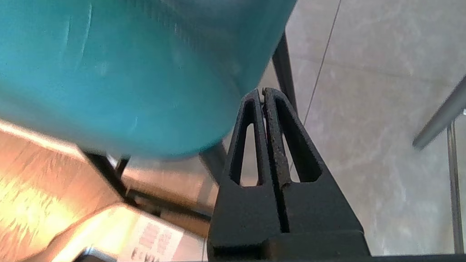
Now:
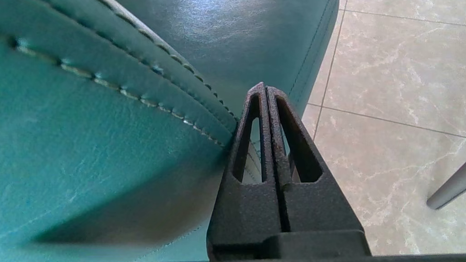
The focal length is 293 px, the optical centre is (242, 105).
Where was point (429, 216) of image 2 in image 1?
[414, 154]
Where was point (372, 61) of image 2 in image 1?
[374, 17]
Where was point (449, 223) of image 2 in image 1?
[430, 160]
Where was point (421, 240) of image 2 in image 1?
[404, 174]
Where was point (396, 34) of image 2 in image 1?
out of view
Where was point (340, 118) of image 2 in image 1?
[339, 71]
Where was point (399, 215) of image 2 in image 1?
[387, 154]
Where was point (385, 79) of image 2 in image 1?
[385, 34]
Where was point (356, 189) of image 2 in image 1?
[349, 133]
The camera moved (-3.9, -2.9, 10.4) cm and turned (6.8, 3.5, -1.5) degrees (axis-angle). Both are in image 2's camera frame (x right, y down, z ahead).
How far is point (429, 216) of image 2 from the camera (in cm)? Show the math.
Same point in image 1: (414, 154)
Lens distortion: small
Without the rotation = (414, 154) rotated by (-6.8, -3.5, 1.5) degrees = (393, 193)
Parallax in x = 393 - 429 = -36 px
Pixels from centre = 393 - 242 = 151 px
Depth = (focal length * move right - pixels from centre * move ahead) / parallax = (293 * (-3.9) - 151 * 10.4) / (-36) = (-1142.7 - 1570.4) / (-36) = -2713.1 / (-36) = 75.4 cm
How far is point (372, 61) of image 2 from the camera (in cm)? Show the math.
Same point in image 1: (374, 17)
Lens distortion: small
Without the rotation = (374, 17) rotated by (-6.8, -3.5, 1.5) degrees = (352, 58)
Parallax in x = 352 - 372 = -20 px
Pixels from centre = 352 - 242 = 110 px
Depth = (focal length * move right - pixels from centre * move ahead) / parallax = (293 * (-3.9) - 110 * 10.4) / (-20) = (-1142.7 - 1144) / (-20) = -2286.7 / (-20) = 114.3 cm
